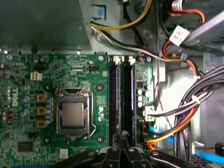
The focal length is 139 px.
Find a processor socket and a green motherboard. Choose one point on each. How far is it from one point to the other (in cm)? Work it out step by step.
Processor socket: pixel (73, 113), depth: about 19.5 cm
Green motherboard: pixel (42, 77), depth: about 20.1 cm
Offset across the image: about 7.0 cm
Depth offset = 20.1 - 19.5 = 0.6 cm
Straight-line distance = sqrt(offset across the image^2 + depth offset^2) = sqrt(7.0^2 + 0.6^2) = 7.0 cm
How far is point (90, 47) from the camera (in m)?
0.204
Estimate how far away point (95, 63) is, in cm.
20.7
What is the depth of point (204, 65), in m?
0.171
